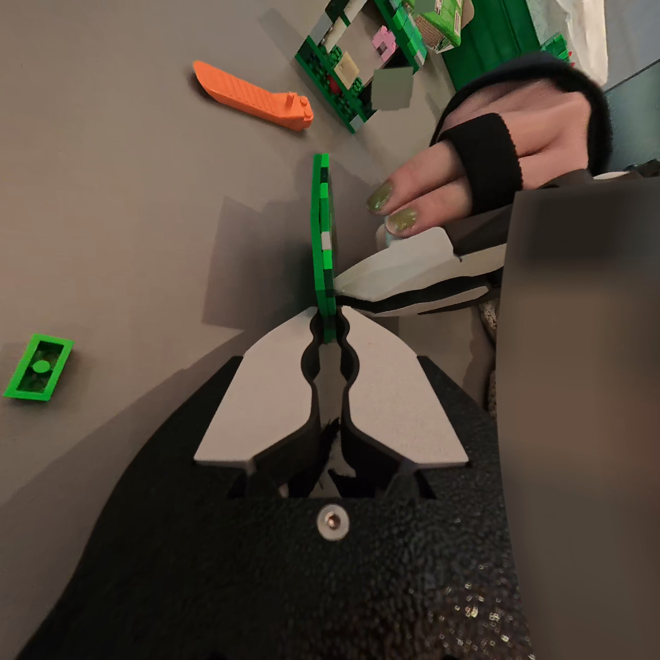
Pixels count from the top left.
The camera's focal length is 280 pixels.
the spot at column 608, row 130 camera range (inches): 5
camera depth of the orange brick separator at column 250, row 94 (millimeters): 153
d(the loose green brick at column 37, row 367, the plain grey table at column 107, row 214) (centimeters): 6
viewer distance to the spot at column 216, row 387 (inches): 3
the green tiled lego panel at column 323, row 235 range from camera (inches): 4
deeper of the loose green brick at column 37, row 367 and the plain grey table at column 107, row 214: plain grey table
